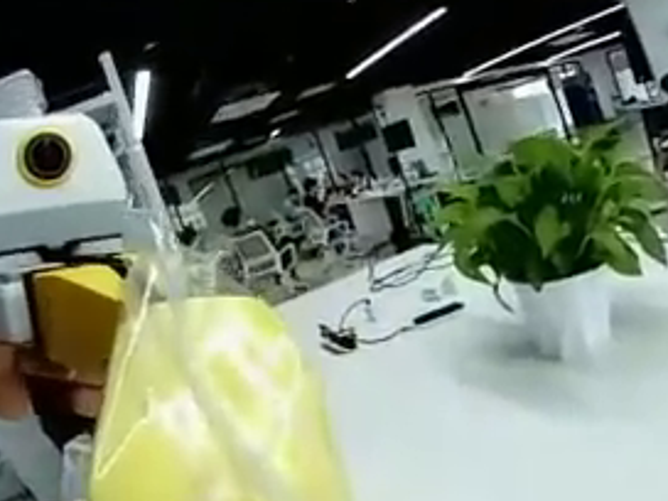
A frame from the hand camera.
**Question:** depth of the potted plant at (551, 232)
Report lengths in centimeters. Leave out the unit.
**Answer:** 58.4

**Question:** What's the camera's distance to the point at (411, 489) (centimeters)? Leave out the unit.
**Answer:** 53.4

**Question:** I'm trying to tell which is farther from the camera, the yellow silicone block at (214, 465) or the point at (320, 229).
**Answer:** point at (320, 229)

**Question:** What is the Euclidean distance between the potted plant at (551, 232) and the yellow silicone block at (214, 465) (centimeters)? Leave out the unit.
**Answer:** 58.7

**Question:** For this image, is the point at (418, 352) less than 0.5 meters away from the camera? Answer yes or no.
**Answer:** no

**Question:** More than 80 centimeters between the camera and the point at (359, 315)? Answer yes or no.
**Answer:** yes

